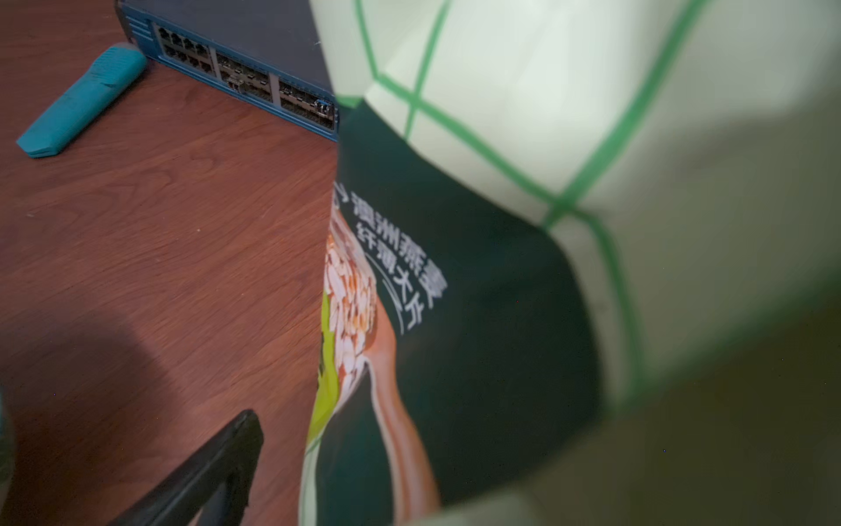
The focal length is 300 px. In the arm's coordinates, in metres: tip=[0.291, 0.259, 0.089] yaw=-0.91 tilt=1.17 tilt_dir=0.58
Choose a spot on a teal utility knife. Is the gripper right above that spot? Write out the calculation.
Teal utility knife: at (118, 66)
Spot straight below the gripper: (379, 464)
Error right in the image ≈ -0.268 m
Error up in the image ≈ 0.281 m
Image right, in the arm's axes = (cos(yaw), sin(yaw)) = (cos(-0.91), sin(-0.91)) = (0.614, -0.790)
Image up, in the arm's axes = (-sin(yaw), cos(yaw)) = (0.790, 0.614)
Move = error right × image right + error up × image up = -0.268 × (0.614, -0.790) + 0.281 × (0.790, 0.614) = (0.057, 0.384) m
Target = tip + move = (0.291, 0.259) + (0.057, 0.384) = (0.348, 0.643) m
Distance to move = √(0.057² + 0.384²) = 0.388 m
Lined up (within 0.02 m)? 0.388 ≥ 0.02, so no
